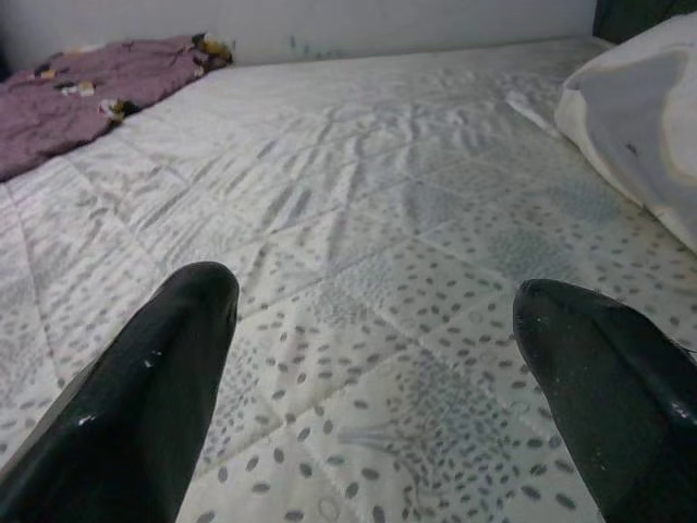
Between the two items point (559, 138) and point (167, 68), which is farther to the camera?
point (167, 68)

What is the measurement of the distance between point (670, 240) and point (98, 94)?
3.858 ft

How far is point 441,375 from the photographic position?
10.52 inches

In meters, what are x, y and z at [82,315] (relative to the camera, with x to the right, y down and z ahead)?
(-0.214, 0.044, 0.354)

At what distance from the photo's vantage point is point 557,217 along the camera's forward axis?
0.425 meters

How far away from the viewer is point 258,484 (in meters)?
0.218

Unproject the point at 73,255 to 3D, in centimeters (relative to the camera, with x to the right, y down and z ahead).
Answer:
(-27.5, -0.5, 44.0)

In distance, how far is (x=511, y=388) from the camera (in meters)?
0.255

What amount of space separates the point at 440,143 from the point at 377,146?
89 mm

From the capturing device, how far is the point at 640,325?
7.2 cm

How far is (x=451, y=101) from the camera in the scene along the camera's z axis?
0.802 metres

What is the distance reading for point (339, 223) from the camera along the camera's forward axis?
442 mm

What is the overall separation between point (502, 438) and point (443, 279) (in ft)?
0.471

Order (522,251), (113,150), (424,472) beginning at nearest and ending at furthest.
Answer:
(424,472) < (522,251) < (113,150)

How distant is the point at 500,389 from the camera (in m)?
0.255

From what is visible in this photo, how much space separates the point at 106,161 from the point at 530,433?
708 mm

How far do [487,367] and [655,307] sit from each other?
13.8cm

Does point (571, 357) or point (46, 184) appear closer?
point (571, 357)

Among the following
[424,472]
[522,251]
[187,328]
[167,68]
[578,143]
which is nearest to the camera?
[187,328]

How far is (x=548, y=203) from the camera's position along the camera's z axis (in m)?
0.451

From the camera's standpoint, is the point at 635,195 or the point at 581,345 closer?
the point at 581,345

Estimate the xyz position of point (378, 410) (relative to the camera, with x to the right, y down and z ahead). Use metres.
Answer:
(0.016, 0.084, 0.249)

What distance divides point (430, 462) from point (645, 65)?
0.437 metres
